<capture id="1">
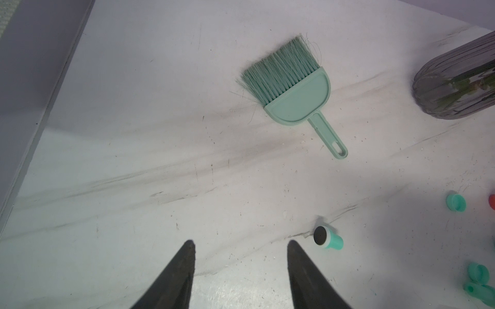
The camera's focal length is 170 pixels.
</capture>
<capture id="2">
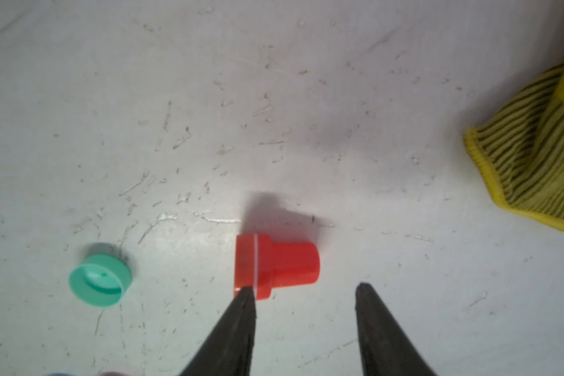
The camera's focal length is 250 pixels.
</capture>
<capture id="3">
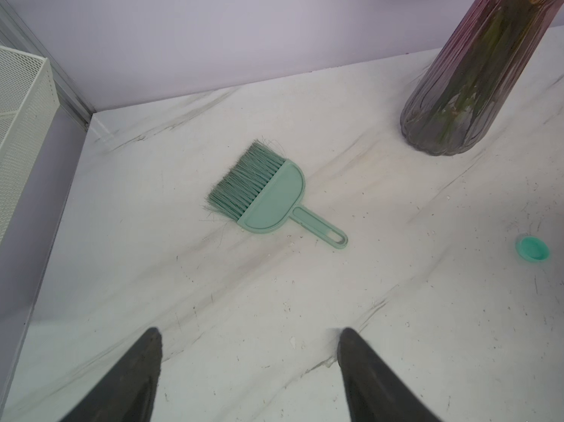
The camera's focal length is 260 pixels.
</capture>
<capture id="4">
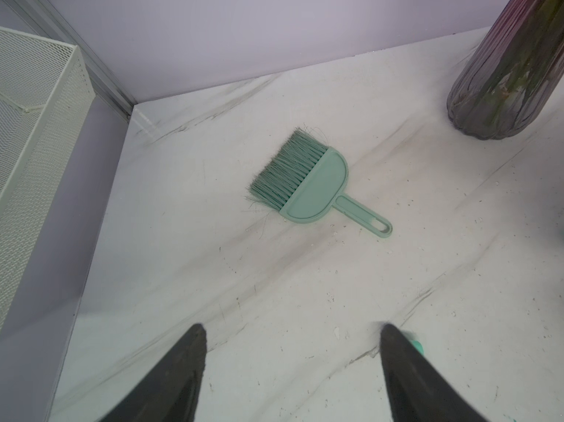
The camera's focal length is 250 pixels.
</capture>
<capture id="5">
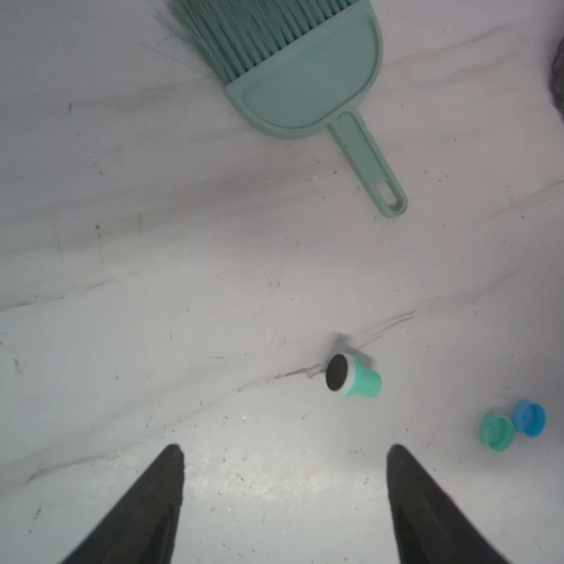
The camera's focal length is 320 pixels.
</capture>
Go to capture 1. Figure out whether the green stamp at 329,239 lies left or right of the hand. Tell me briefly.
That's right.
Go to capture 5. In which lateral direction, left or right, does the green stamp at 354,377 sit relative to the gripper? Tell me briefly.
Right, as far as I can tell.
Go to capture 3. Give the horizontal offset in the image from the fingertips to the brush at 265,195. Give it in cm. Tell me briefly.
1.7 centimeters right to line up with the brush at 265,195.
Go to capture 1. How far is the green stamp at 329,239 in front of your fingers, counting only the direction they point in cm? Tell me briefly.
9.2 centimeters more.
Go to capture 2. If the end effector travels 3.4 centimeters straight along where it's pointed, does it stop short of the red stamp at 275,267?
no
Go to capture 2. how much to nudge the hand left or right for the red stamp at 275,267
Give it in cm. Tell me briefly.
About 1.4 centimeters left, I think.
